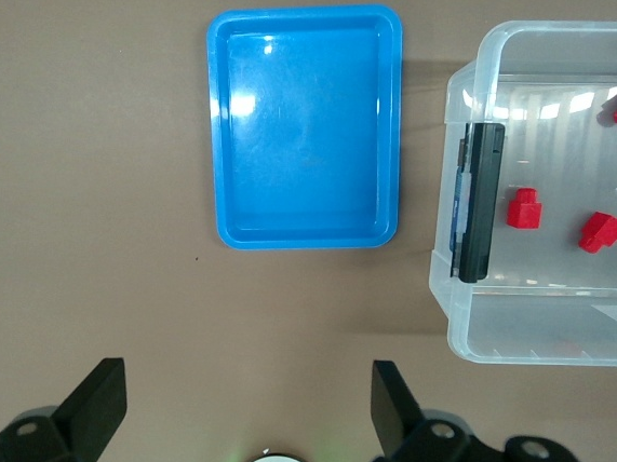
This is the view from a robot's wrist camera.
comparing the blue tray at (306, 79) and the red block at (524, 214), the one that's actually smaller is the red block.
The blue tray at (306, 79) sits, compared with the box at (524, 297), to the left in the photo.
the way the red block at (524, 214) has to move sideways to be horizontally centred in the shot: left.
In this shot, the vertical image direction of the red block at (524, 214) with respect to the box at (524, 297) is up.
